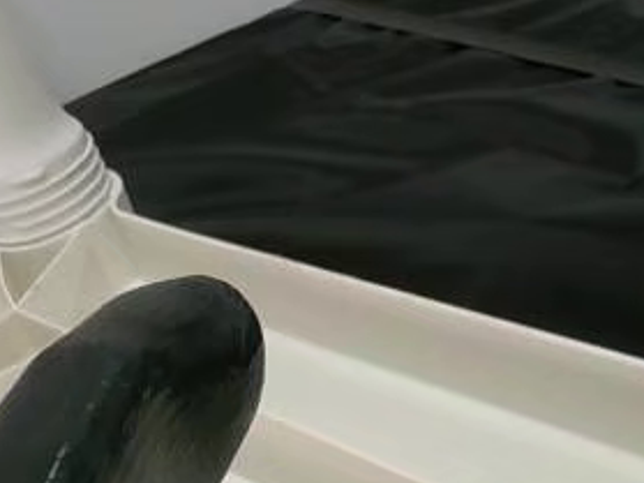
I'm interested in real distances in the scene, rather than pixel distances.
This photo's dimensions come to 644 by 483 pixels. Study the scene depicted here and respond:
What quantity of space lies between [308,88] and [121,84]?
121mm

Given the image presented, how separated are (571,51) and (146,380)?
17.42 inches

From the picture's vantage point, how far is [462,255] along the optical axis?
0.35 metres

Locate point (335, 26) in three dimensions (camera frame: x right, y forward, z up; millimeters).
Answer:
(10, 617, 143)

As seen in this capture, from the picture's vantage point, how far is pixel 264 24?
2.044ft

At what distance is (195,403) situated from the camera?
0.09 meters

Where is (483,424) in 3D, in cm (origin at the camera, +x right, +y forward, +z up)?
(4.6, 26.2, -5.1)

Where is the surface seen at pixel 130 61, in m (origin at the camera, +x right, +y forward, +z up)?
(-0.110, 0.553, 0.105)

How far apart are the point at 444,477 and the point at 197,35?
1.296ft

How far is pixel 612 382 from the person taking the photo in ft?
0.79

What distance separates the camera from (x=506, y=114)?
441mm

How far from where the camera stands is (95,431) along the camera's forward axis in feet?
0.23

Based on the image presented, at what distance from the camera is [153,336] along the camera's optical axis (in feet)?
0.28

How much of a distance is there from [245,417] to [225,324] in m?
0.01

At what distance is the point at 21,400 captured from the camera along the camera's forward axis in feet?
0.25

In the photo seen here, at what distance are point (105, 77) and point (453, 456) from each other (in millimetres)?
360

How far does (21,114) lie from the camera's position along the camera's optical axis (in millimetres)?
319

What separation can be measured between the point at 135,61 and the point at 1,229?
25.5 cm
